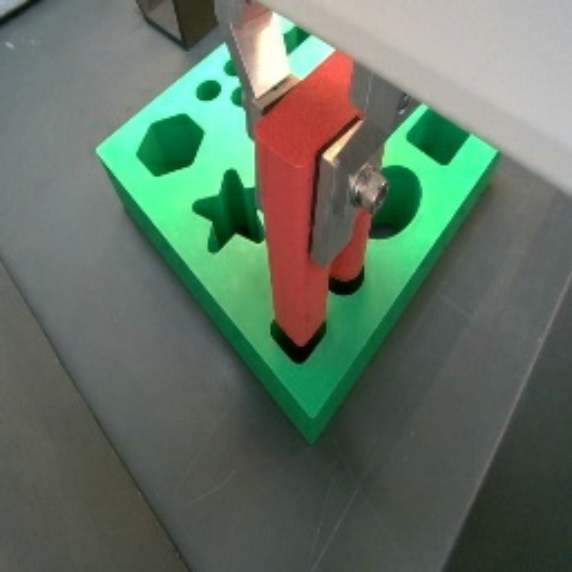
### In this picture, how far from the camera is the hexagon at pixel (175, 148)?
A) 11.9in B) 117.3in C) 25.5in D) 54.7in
A

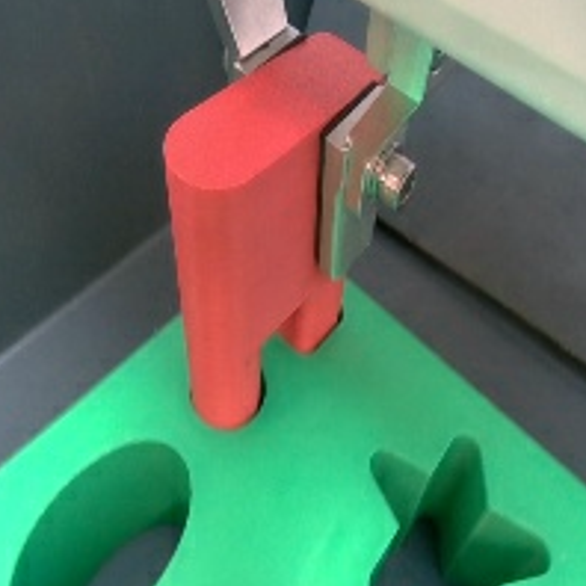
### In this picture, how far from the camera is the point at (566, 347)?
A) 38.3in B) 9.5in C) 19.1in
B

